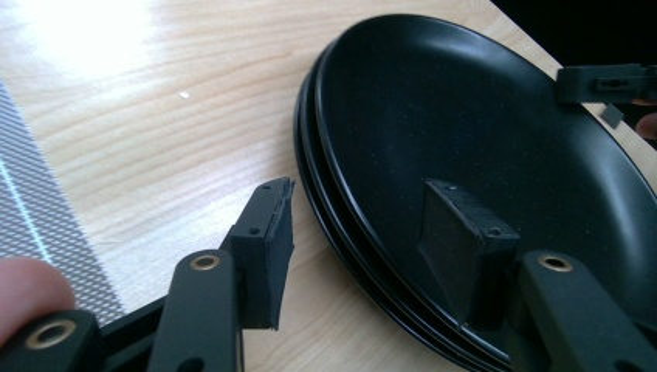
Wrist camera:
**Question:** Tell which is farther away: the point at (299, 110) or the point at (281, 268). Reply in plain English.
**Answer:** The farther one is the point at (299, 110).

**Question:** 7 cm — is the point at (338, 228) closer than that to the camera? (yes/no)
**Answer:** no

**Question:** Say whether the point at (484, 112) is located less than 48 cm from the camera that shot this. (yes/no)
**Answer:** yes

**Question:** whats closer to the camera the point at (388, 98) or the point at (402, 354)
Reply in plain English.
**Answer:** The point at (402, 354) is closer to the camera.

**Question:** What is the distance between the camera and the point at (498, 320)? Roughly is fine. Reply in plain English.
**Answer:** 7 cm or so.

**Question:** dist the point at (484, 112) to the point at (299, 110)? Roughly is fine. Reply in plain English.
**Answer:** Best guess: 14 cm.

